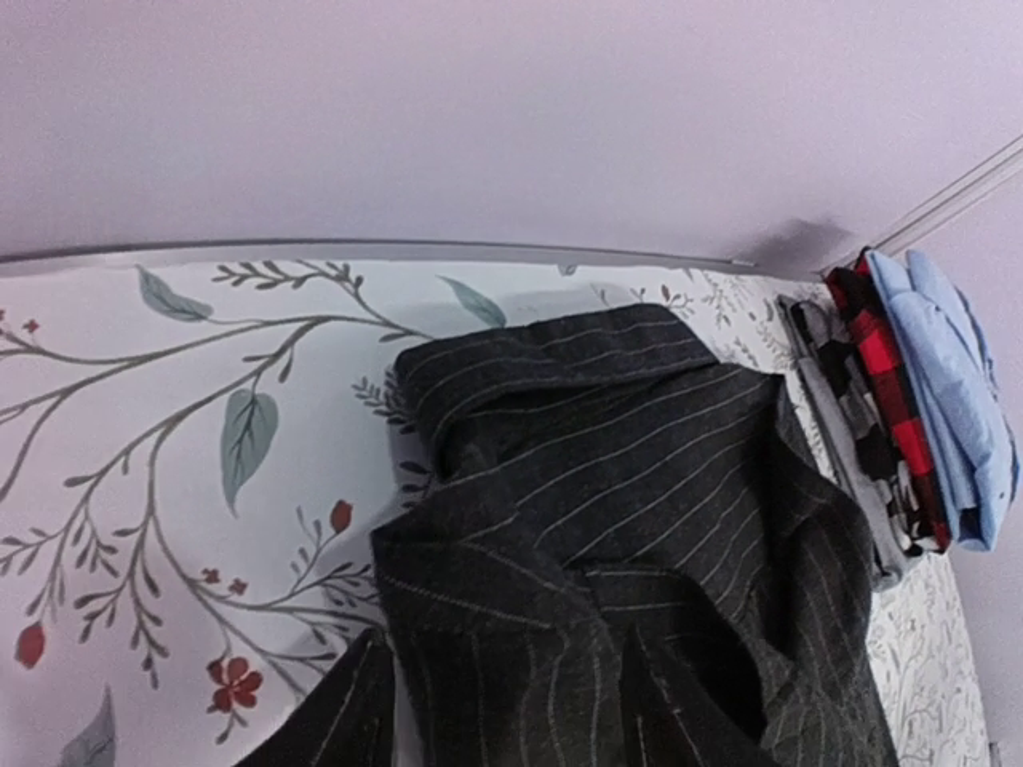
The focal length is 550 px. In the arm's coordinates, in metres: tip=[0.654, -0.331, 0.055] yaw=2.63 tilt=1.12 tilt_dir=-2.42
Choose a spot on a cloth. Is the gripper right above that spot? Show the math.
Cloth: at (630, 523)
Going straight down, the gripper lands at: (453, 656)
Gap right in the picture ~ 0.071 m
Gap up in the picture ~ 0.045 m
Picture right, in the arm's axes = (cos(yaw), sin(yaw)) = (cos(2.63), sin(2.63)) = (-0.872, 0.490)
Picture up, in the arm's axes = (-sin(yaw), cos(yaw)) = (-0.490, -0.872)
Move = gap right * picture right + gap up * picture up = 0.071 * (-0.872, 0.490) + 0.045 * (-0.490, -0.872) = (-0.084, -0.004) m
New position = tip + move = (0.654, -0.331) + (-0.084, -0.004) = (0.570, -0.335) m
Distance to move = sqrt((-0.084)**2 + (-0.004)**2) = 0.084 m
Lined up (within 0.02 m)? 0.084 >= 0.02, so no
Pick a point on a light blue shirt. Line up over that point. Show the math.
Light blue shirt: at (939, 336)
Going straight down, the gripper lands at: (453, 656)
Gap right in the picture ~ 0.311 m
Gap up in the picture ~ 0.170 m
Picture right, in the arm's axes = (cos(yaw), sin(yaw)) = (cos(2.63), sin(2.63)) = (-0.872, 0.490)
Picture up, in the arm's axes = (-sin(yaw), cos(yaw)) = (-0.490, -0.872)
Move = gap right * picture right + gap up * picture up = 0.311 * (-0.872, 0.490) + 0.170 * (-0.490, -0.872) = (-0.354, 0.004) m
New position = tip + move = (0.654, -0.331) + (-0.354, 0.004) = (0.300, -0.327) m
Distance to move = sqrt((-0.354)**2 + 0.004**2) = 0.354 m
Lined up before the move (within 0.02 m)? 0.354 >= 0.02, so no
